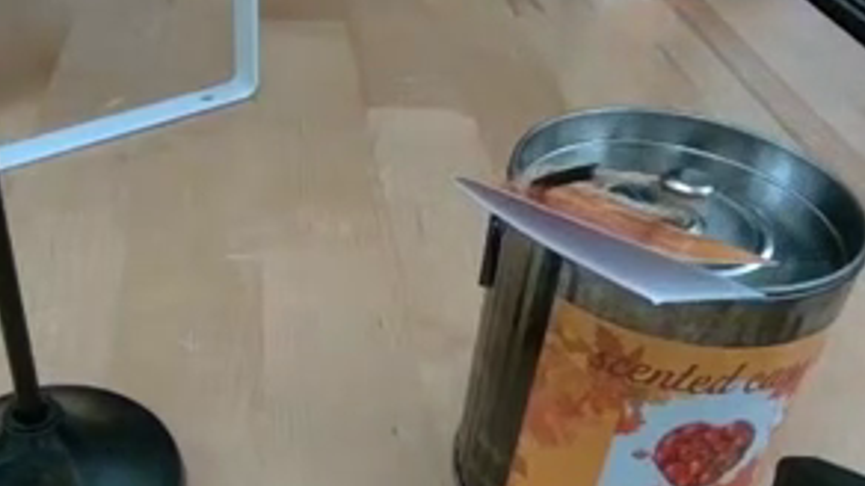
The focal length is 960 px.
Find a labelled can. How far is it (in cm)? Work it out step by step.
Pixel: (626, 392)
Edges: (480, 271), (783, 414)
Apparent size = sqrt((783 - 480)^2 + (414 - 271)^2) = 335 px
Actual size: about 7.0 cm
Depth = focal length * actual size / apparent size = 960 * 7.0 / 335 = 20.1 cm
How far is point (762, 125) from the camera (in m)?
0.435
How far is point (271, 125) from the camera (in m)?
0.411
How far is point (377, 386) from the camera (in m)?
0.284
